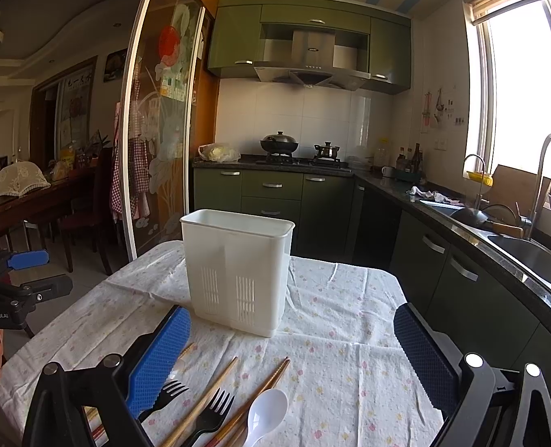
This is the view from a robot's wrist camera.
Of the spot at (221,438) and the spot at (267,199), the one with the larger depth is the spot at (267,199).
Comparing the spot at (343,157) with the spot at (436,181), the nearer to the camera is the spot at (436,181).
The z-distance from the camera to the spot at (420,335) is 0.08 m.
The photo places the spot at (305,191) at a depth of 1.92 m.
The spot at (362,172) is at a depth of 1.98 m.
